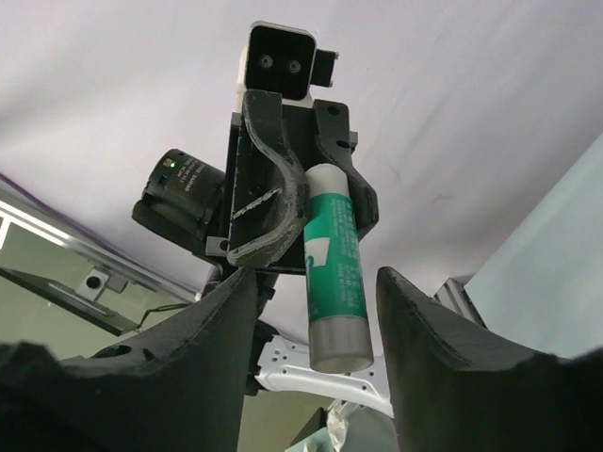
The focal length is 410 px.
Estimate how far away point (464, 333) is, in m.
0.085
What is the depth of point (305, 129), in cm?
24.1
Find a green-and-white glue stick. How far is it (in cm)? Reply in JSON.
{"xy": [339, 341], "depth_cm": 11.5}
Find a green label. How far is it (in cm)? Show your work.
Position in the image: (329, 234)
Edges: (305, 258), (358, 254)
Size in pixels = √((358 − 305)² + (258 − 254)²) = 53 px
Actual size ≈ 1.7 cm
Distance from the camera = focal length × actual size ÷ size in pixels = 410 × 1.7 ÷ 53 = 13.2 cm
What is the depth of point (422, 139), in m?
0.666
